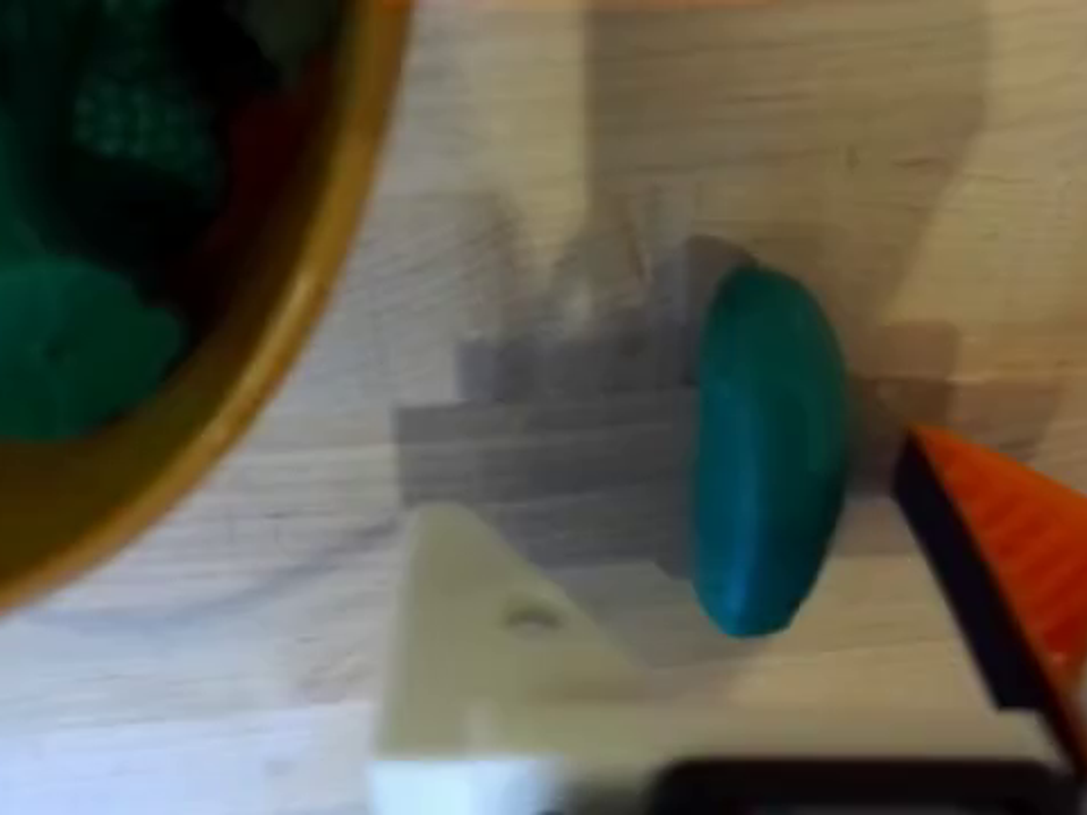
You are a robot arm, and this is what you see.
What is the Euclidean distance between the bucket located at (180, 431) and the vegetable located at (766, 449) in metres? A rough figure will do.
Straight line: 0.11 metres.
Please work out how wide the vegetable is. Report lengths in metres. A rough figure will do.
I'd estimate 0.03 metres.
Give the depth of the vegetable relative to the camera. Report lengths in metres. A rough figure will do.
It's 0.15 metres away.
